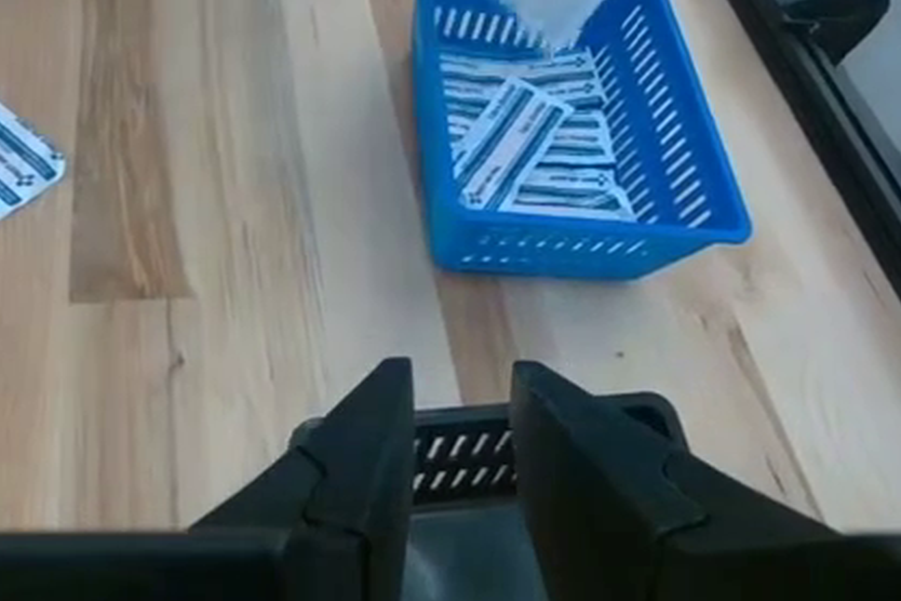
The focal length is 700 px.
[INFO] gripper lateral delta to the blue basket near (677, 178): right by 10.1 centimeters
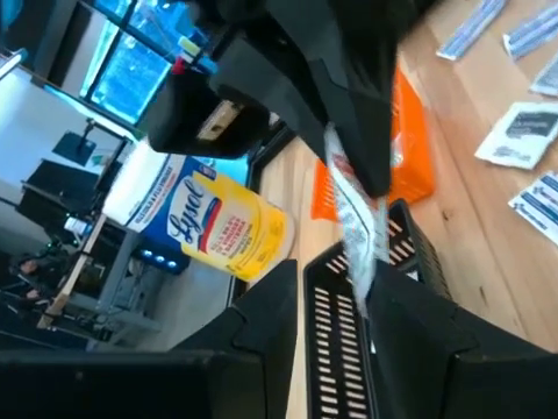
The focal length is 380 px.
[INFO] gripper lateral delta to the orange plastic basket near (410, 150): right by 8.4 centimeters
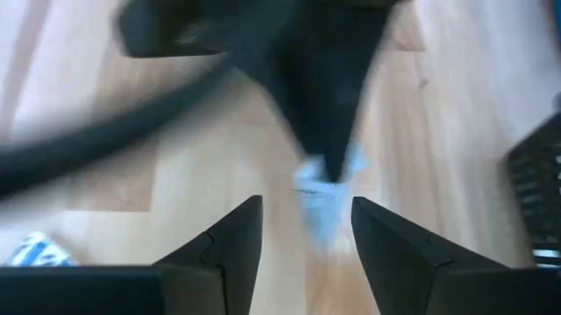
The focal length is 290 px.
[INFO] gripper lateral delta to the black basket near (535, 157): right by 12.4 centimeters
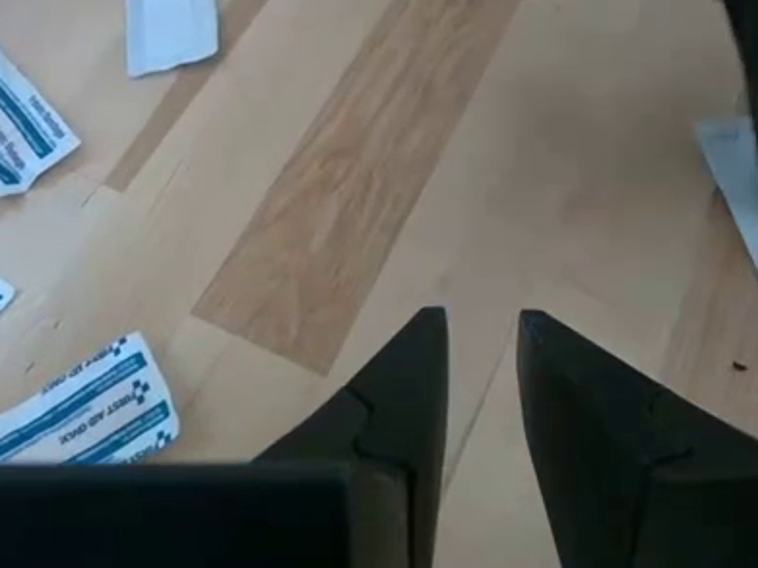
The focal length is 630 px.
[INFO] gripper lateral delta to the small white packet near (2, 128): left by 15.6 centimeters
